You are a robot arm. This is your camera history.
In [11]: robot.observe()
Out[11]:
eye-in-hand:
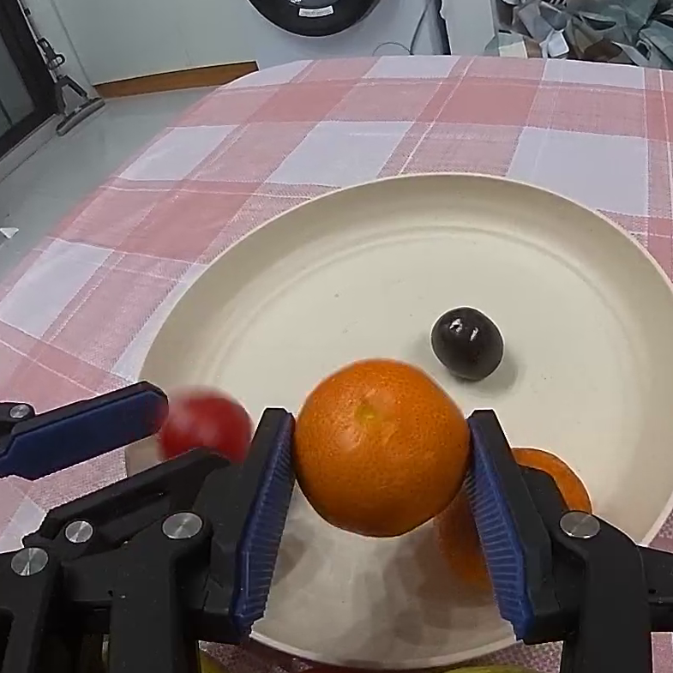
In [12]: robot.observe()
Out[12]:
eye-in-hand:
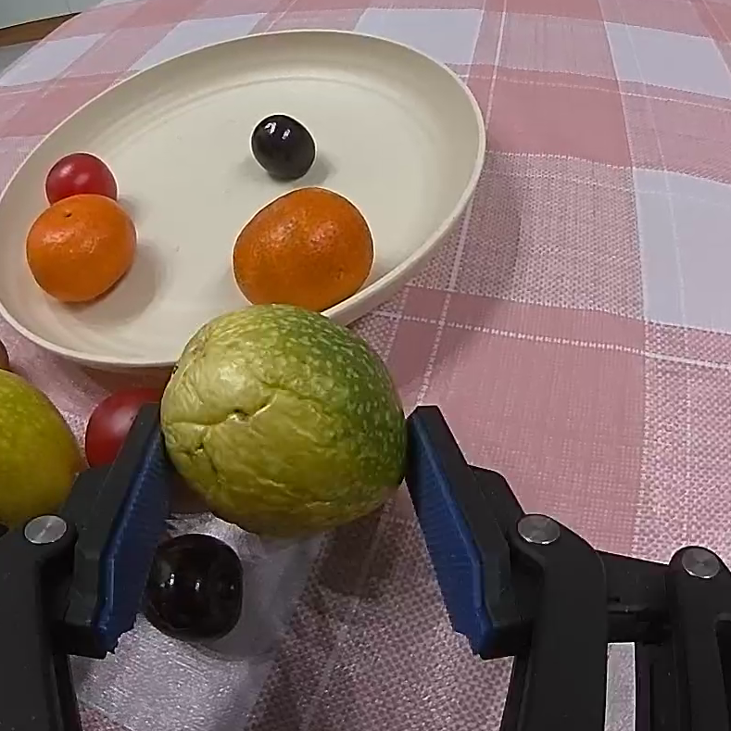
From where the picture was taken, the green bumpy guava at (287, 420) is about ten centimetres away.
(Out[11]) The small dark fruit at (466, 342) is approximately two centimetres in width.
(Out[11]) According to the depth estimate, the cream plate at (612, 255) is eighteen centimetres from the camera.
